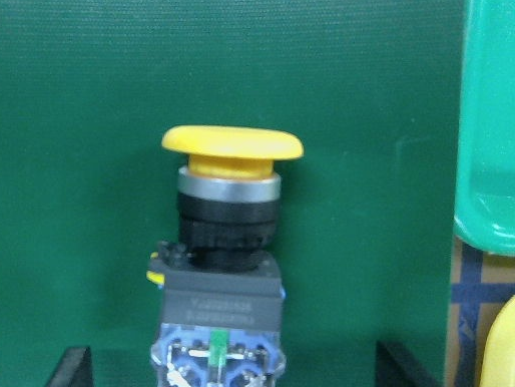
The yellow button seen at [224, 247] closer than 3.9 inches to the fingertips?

Yes.

